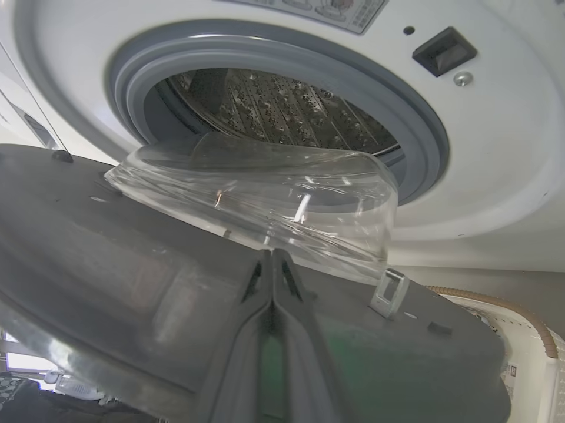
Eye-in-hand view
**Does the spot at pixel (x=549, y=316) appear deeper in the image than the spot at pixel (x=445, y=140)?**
yep

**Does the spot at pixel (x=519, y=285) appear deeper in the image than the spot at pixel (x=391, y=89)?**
yep

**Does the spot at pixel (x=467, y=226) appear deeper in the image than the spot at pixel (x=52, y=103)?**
yep

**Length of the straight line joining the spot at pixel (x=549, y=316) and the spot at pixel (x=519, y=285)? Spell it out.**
five centimetres

